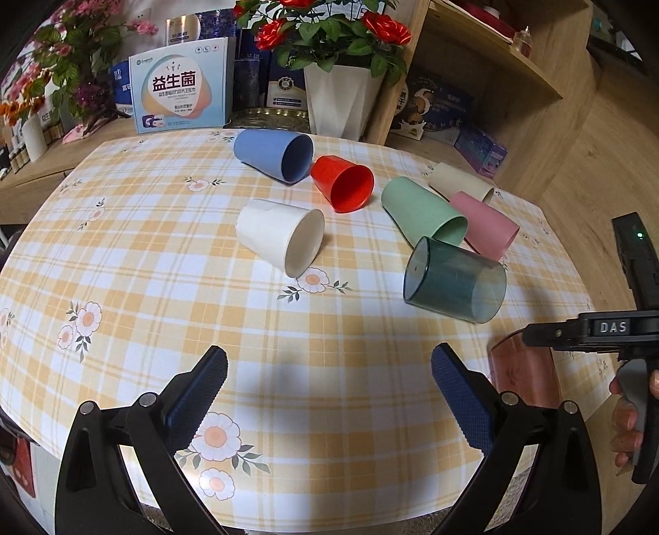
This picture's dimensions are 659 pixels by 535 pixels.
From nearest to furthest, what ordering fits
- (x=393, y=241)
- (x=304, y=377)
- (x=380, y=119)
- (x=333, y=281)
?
1. (x=304, y=377)
2. (x=333, y=281)
3. (x=393, y=241)
4. (x=380, y=119)

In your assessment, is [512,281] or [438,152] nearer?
[512,281]

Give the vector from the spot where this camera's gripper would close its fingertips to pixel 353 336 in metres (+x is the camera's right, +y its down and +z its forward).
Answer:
(0.022, 0.019, 0.083)

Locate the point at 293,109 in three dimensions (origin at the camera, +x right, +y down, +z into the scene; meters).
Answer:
(-0.103, -0.481, 0.628)

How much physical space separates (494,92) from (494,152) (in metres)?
0.27

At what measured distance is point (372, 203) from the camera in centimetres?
34.1

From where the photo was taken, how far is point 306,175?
1.166 ft

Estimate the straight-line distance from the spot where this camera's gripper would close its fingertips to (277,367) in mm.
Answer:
77

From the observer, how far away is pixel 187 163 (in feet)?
1.10

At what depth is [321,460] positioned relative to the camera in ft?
0.48

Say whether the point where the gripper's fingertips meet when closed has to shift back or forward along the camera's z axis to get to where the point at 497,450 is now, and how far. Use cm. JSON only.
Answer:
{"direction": "back", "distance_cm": 8.8}

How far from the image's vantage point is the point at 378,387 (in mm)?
189

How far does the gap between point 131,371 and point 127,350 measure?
0.02 metres

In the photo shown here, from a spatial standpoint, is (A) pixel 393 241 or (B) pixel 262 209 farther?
(A) pixel 393 241

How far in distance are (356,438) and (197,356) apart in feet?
0.45

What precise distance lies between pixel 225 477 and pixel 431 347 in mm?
208

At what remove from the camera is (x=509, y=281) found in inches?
12.05

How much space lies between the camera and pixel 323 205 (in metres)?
0.32

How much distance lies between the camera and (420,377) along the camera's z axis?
199mm

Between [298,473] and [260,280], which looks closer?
[298,473]

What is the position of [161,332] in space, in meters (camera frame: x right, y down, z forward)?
(-0.142, 0.051, 0.179)

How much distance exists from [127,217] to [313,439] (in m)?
0.33

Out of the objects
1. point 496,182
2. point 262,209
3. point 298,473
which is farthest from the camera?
point 496,182

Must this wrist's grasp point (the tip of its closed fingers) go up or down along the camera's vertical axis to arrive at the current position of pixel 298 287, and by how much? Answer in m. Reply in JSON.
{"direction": "up", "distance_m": 0.021}

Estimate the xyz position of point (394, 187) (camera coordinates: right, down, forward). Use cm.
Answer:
(8.3, -10.8, 29.8)

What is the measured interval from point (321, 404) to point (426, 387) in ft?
0.31

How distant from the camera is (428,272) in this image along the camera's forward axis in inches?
7.99
